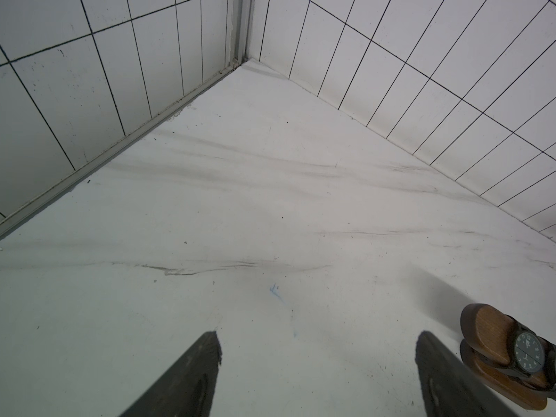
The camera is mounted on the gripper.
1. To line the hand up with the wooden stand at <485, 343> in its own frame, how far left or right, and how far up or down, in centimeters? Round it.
19 to the right and 15 down
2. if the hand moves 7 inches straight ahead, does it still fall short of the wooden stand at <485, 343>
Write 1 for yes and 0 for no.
0
